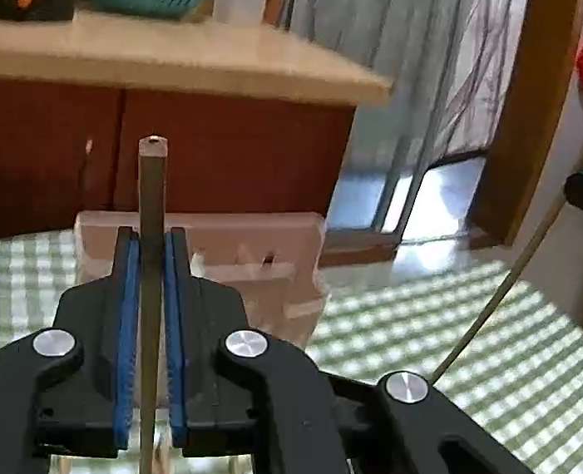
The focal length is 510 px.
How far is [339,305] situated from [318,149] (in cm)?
30.5

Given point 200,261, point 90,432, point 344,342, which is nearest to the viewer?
point 90,432

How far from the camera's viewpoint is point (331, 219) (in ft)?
6.530

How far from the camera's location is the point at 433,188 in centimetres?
227.1

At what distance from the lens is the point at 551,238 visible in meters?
2.086

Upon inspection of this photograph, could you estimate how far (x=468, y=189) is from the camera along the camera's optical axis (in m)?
2.397

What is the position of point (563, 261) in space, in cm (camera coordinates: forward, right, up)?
(206.9, 122.4, -17.5)

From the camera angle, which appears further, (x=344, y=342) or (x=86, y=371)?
(x=344, y=342)

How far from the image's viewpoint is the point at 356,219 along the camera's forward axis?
79.63 inches

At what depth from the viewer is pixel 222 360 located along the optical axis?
0.080 metres

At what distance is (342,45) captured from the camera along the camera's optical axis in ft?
5.412

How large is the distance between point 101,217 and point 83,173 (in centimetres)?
34.9

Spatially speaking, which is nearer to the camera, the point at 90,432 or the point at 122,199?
the point at 90,432

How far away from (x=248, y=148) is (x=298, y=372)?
668 mm

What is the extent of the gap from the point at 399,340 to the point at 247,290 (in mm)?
264

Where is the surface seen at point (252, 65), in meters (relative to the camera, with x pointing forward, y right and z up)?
(0.660, -0.049, 0.228)

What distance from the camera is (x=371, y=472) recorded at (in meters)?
0.072

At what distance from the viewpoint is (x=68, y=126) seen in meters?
0.591

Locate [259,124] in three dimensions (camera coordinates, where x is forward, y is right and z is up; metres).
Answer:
(0.714, -0.044, 0.158)

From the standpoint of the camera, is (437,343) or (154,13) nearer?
(437,343)

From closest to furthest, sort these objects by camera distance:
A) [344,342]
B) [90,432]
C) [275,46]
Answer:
[90,432] → [344,342] → [275,46]

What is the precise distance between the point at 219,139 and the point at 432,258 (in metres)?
1.560

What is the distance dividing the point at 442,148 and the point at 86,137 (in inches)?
71.22
